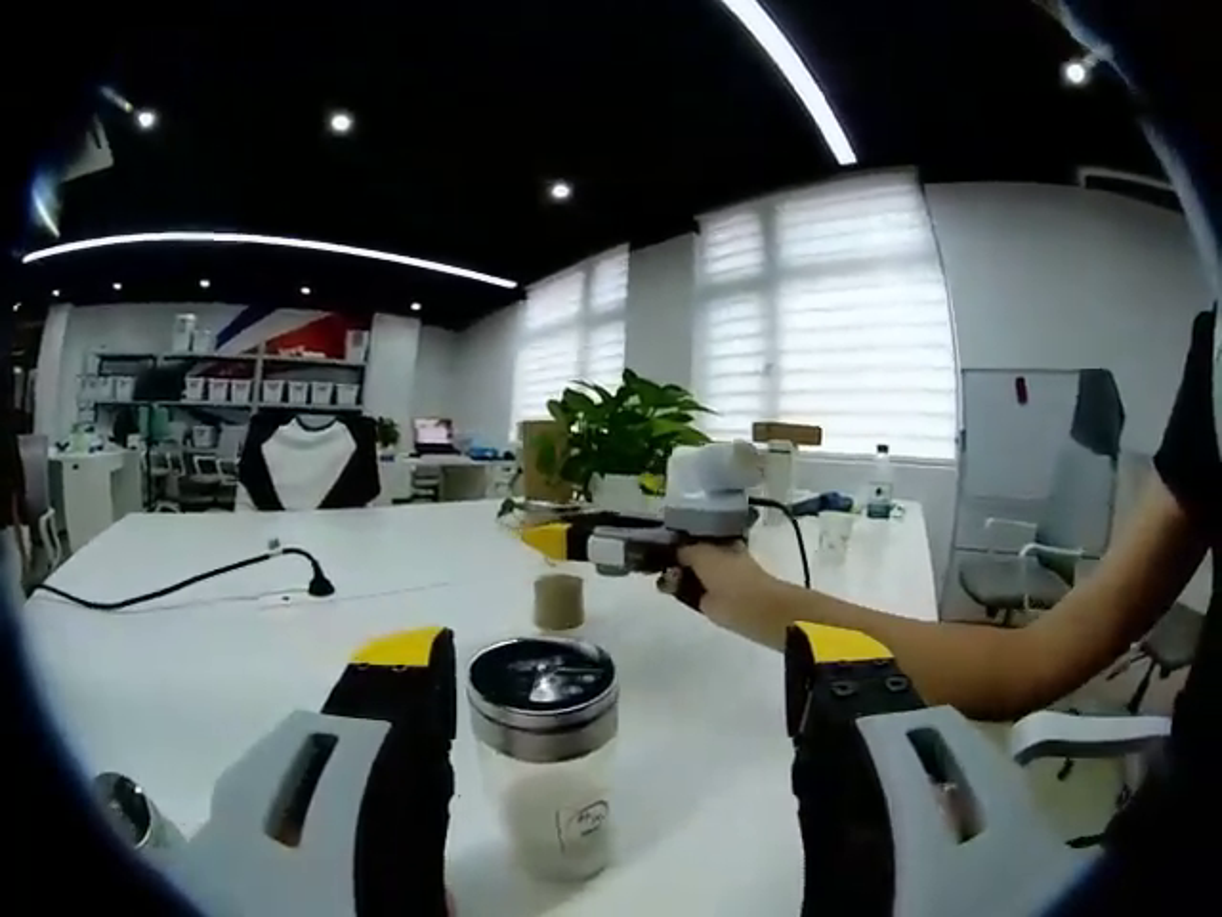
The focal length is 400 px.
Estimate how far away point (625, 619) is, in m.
0.430
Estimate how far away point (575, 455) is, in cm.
89.2
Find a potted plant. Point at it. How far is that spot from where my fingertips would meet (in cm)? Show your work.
Where the fingertips would meet: at (615, 609), depth ≈ 12.4 cm
Potted plant: at (621, 438), depth ≈ 86.8 cm
Ahead = object depth - fingertip depth = 86.8 - 12.4 = 74.4 cm
Right of the fingertips ≈ -0.2 cm
Down from the fingertips ≈ -8.5 cm
Total distance = sqrt(ahead^2 + right^2 + down^2) = sqrt(74.4^2 + (-0.2)^2 + (-8.5)^2) = 74.9 cm
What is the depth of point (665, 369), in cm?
283.5
